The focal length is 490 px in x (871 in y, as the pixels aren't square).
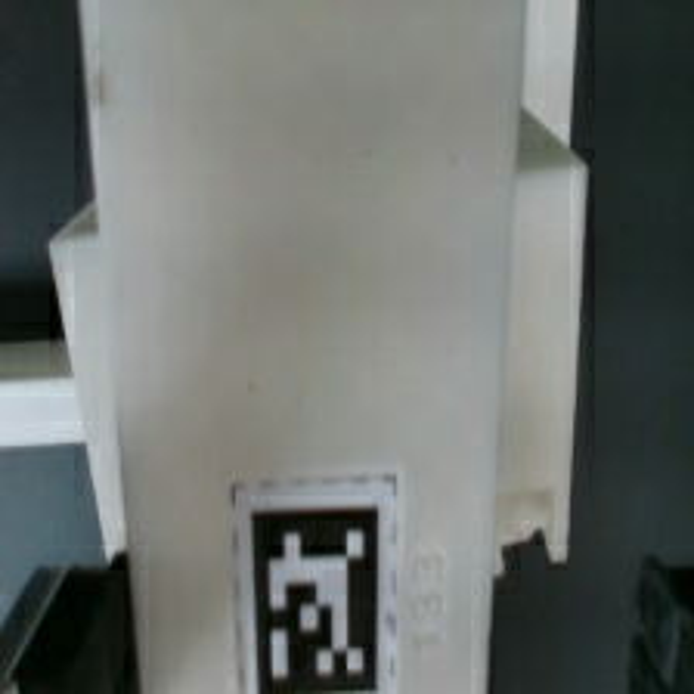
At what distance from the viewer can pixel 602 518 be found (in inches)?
10.87

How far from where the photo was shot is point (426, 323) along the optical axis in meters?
0.067

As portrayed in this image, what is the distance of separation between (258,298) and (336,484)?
0.018 metres

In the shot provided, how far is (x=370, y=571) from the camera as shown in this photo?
7.2 centimetres

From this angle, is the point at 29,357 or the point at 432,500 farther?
the point at 29,357

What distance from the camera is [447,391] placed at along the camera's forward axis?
0.068 meters

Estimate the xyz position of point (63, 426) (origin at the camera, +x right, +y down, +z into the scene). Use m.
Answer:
(-0.144, 0.024, 0.246)

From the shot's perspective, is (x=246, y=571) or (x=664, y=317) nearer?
(x=246, y=571)

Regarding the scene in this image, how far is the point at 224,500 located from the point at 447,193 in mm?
40

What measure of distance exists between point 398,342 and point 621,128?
213 millimetres

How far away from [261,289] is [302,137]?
13 mm

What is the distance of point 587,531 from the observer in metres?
0.278

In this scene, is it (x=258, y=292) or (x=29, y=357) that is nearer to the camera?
(x=258, y=292)

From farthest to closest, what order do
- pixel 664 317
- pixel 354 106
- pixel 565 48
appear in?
pixel 664 317
pixel 565 48
pixel 354 106

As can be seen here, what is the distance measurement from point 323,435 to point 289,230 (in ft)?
0.055

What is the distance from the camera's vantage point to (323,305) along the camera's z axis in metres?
0.066

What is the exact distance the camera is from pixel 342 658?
0.242ft

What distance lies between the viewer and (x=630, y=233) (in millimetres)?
244

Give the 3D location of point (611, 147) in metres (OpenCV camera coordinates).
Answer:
(0.124, -0.052, 0.235)

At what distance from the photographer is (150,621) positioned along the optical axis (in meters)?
0.074

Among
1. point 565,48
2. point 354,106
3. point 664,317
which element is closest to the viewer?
point 354,106

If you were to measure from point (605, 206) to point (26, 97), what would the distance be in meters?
0.283

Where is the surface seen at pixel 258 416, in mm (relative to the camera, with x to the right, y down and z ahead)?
(-13, 6, 69)
